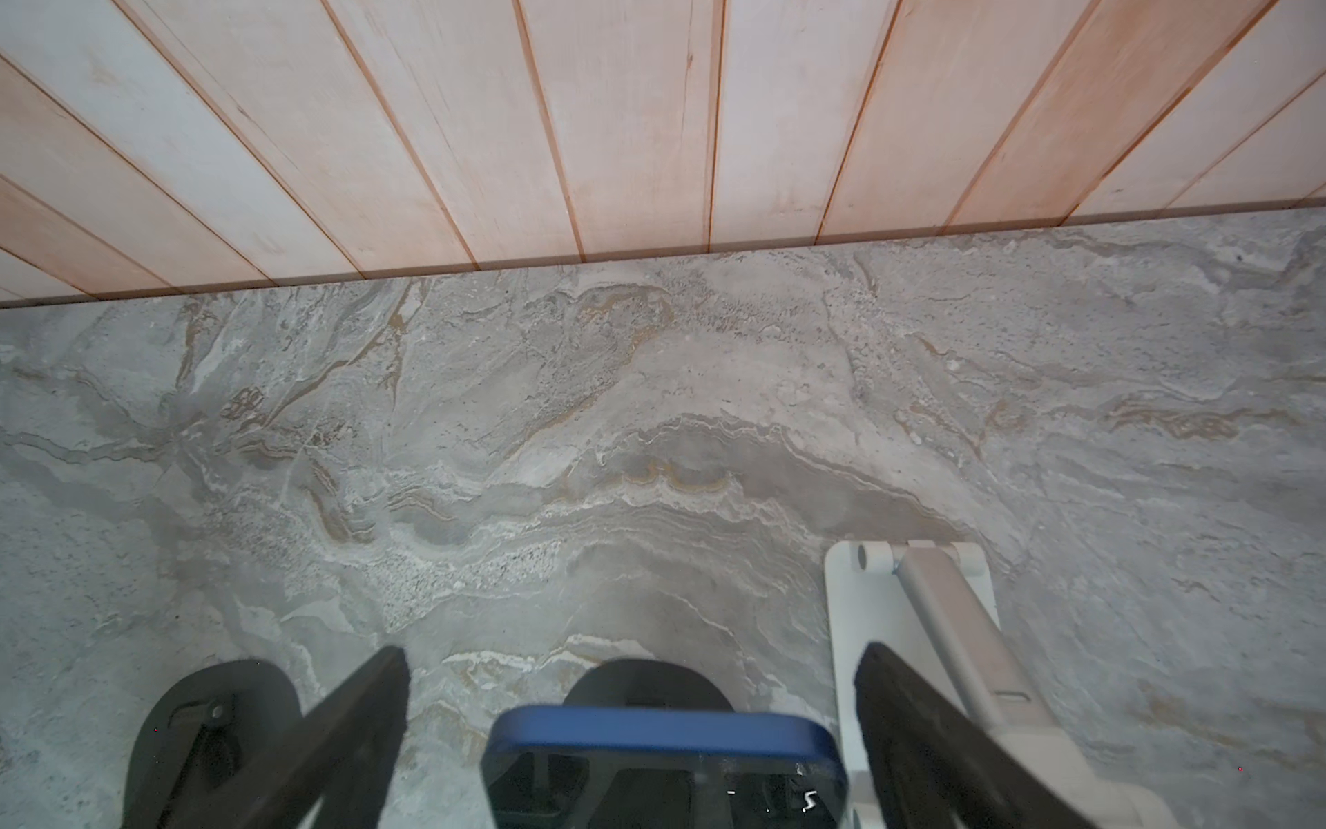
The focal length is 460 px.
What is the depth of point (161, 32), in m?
0.177
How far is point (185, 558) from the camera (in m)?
0.238
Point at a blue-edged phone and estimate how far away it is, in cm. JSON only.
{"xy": [577, 767], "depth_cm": 8.7}
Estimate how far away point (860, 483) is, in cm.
21.4
